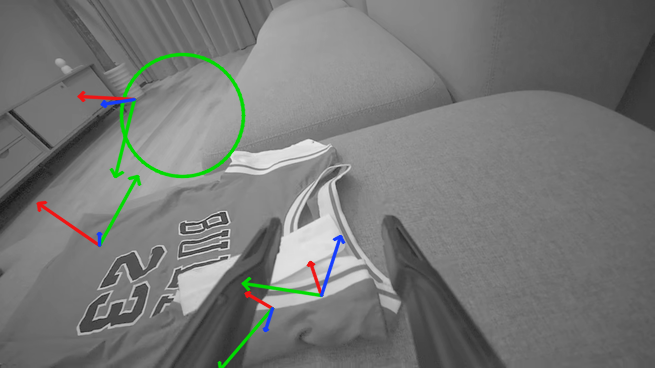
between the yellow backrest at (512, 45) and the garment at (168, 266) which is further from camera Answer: The yellow backrest
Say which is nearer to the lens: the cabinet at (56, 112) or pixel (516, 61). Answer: Pixel (516, 61)
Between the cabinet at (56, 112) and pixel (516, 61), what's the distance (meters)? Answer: Around 2.761 m
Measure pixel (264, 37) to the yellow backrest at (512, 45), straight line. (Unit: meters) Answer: Around 1.133 m
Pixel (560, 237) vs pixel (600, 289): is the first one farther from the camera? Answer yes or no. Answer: Yes
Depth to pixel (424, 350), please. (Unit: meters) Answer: Around 0.065 m
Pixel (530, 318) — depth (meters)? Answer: Around 0.150 m
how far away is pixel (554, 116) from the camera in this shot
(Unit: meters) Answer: Around 0.280 m
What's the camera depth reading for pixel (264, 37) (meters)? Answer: Around 1.181 m
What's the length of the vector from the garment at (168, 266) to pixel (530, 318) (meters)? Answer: Around 0.302 m
